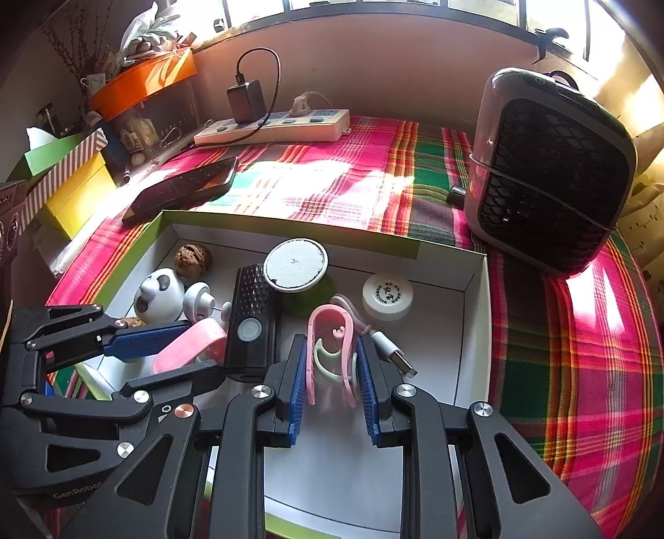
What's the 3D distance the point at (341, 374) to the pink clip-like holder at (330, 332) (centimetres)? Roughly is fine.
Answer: 2
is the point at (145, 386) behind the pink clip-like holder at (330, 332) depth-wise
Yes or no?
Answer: no
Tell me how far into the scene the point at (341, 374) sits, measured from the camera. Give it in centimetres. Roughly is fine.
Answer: 11
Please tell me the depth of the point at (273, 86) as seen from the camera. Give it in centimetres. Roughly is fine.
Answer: 39
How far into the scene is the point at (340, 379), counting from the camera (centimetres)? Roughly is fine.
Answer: 11
